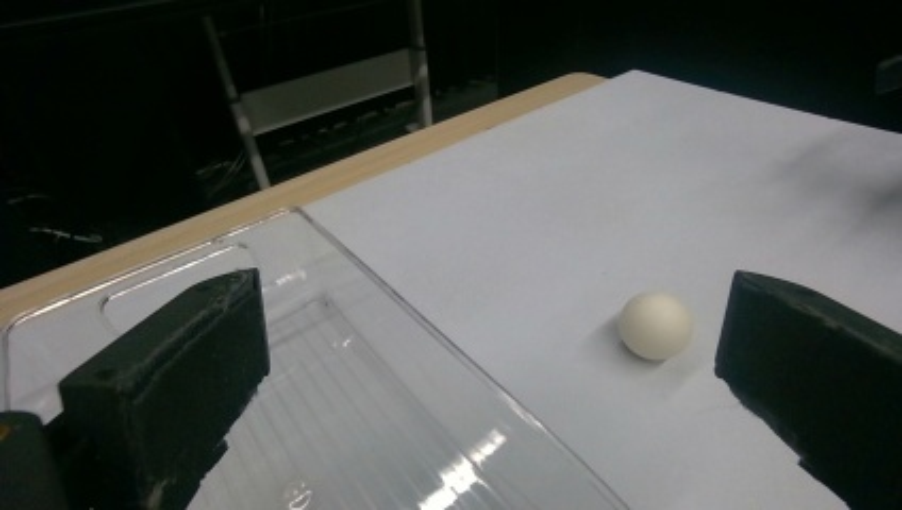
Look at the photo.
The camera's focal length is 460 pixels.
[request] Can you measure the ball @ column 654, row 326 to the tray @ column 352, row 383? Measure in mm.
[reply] Approximately 181 mm.
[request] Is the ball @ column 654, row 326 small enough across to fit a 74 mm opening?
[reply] Yes.
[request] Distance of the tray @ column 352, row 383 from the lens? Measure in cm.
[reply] Approximately 28.2 cm.
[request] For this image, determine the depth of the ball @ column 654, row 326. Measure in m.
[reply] Approximately 0.259 m.
